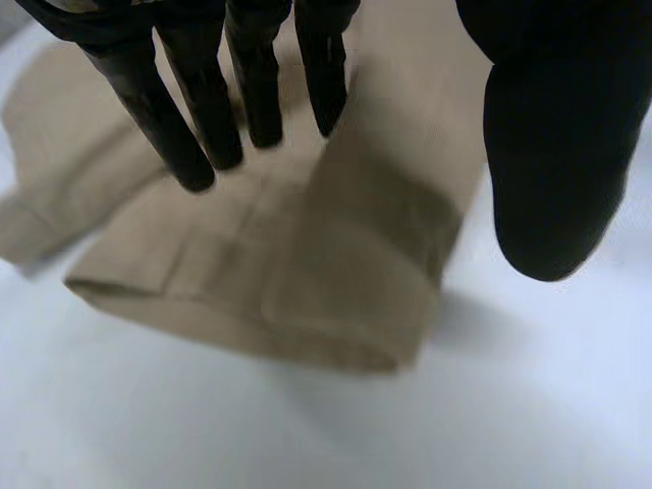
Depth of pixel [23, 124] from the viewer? Roughly 43.6 cm.
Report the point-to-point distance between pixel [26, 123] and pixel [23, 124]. Roughly 0.4 cm.
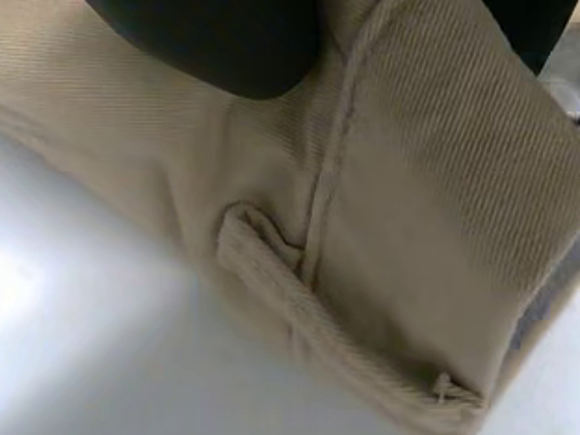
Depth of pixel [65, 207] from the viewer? Roughly 20.0 cm.
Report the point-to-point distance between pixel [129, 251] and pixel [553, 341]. Roughly 12.2 cm.
